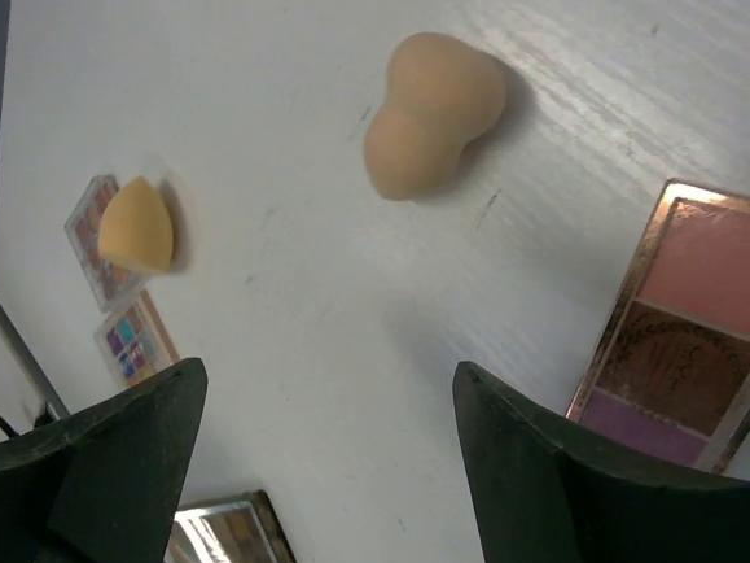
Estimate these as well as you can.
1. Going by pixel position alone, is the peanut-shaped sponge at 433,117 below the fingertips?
no
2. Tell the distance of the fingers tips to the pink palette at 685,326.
106 millimetres
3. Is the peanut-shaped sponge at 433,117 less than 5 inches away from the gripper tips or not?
yes
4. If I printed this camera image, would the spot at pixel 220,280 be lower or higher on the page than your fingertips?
higher
